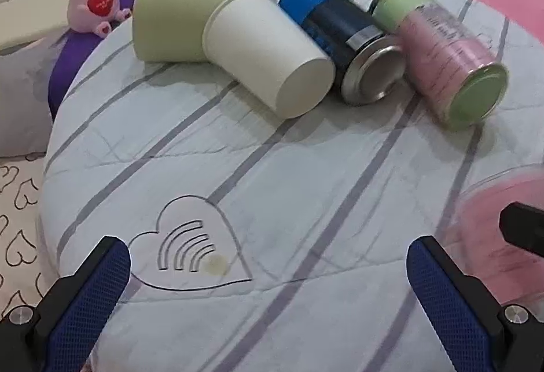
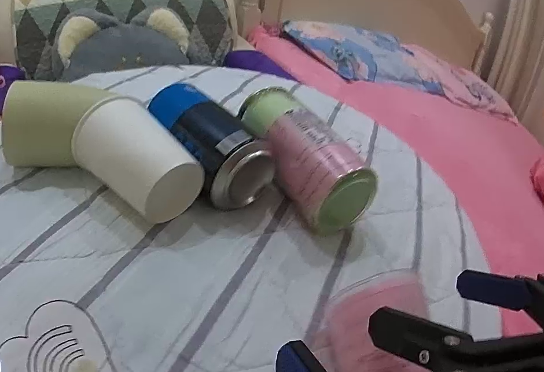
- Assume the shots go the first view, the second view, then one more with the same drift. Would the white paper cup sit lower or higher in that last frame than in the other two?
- Lower.
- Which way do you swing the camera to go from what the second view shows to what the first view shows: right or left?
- Left.
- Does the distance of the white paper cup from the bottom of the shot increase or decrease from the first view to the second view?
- Decrease.
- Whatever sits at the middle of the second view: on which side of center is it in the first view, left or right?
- Right.
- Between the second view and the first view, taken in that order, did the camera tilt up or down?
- Down.
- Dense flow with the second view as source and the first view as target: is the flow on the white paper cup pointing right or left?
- Right.
